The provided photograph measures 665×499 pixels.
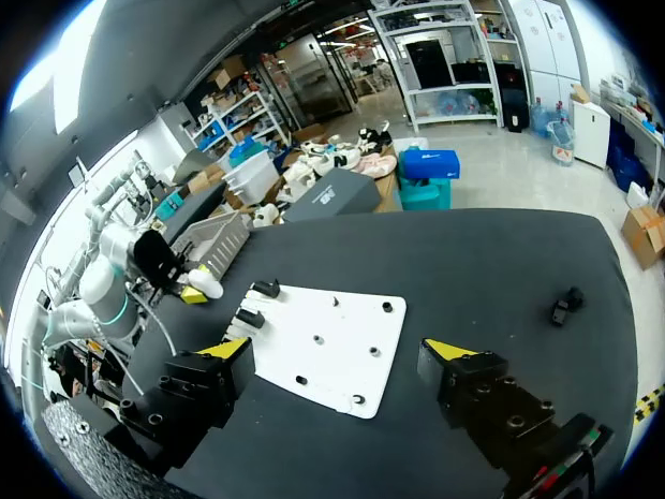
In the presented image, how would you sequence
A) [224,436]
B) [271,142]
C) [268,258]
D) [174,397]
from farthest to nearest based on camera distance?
1. [271,142]
2. [268,258]
3. [224,436]
4. [174,397]

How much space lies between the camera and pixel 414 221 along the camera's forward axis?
0.378 m

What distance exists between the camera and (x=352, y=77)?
174.34 inches

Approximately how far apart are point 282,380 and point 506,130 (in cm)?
316.3

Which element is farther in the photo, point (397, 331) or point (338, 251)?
point (338, 251)

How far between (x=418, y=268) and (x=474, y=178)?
1740mm

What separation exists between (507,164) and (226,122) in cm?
437.9

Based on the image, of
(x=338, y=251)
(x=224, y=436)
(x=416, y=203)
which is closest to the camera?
(x=224, y=436)

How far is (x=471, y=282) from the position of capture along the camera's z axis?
0.841 ft

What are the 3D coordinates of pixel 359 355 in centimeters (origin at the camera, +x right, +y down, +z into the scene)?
(3.3, 12.8, 24.9)

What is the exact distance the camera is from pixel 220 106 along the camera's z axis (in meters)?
3.050

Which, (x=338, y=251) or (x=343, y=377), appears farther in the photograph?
(x=338, y=251)

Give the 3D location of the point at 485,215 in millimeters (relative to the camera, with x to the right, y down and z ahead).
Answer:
(259, -61, 319)

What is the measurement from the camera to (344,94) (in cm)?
436.7

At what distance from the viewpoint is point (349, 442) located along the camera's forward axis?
0.183 m

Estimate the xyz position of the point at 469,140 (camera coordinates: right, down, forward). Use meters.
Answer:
(1.516, -1.247, 1.984)

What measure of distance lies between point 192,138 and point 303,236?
5.196 metres

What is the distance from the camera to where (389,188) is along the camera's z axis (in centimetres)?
95.6

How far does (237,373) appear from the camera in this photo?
0.078m

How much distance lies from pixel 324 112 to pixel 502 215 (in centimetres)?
540.8

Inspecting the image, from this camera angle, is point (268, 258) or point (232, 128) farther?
point (232, 128)

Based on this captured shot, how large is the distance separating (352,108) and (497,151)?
3.903m

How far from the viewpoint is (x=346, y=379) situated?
23.4 centimetres
